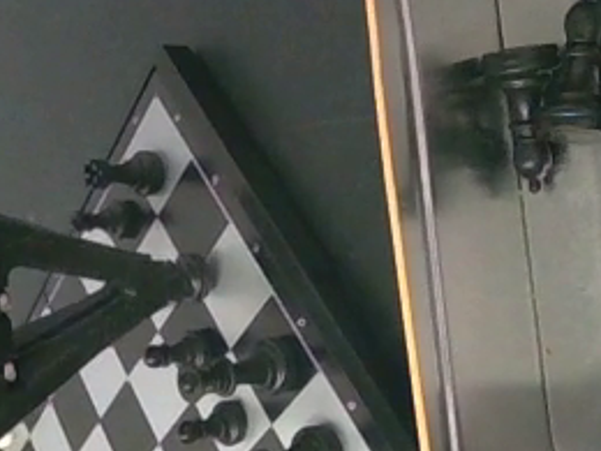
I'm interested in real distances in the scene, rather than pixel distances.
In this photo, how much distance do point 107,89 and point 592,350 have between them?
24.9 cm

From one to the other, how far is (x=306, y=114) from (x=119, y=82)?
118mm

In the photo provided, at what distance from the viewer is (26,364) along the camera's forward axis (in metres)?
0.269

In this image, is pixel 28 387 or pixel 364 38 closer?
pixel 28 387

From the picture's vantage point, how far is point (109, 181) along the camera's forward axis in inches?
13.12

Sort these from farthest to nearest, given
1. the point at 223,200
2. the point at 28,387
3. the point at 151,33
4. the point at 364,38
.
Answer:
the point at 151,33 → the point at 223,200 → the point at 364,38 → the point at 28,387

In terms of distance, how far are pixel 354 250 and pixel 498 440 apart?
9.3cm

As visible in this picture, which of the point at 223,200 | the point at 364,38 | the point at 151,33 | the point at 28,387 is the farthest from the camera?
the point at 151,33

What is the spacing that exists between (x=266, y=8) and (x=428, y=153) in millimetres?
131

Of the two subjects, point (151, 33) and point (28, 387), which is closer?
point (28, 387)

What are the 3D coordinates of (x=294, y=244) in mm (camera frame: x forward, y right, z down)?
(300, -2, 6)

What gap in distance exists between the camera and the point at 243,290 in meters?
0.311

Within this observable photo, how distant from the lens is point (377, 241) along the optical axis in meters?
0.287

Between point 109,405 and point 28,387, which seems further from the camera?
point 109,405

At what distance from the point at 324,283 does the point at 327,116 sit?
55 millimetres

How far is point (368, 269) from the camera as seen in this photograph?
0.950ft

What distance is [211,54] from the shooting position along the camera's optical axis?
343 millimetres

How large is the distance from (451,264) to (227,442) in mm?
135

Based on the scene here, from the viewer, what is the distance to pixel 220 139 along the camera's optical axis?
1.044 ft

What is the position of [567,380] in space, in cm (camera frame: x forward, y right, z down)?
(23.4, 6.9, 4.0)

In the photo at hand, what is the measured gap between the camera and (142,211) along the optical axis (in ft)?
1.160

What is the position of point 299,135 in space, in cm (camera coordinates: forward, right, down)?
(31.0, 0.0, -3.1)

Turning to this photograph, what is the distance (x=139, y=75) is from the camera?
378mm
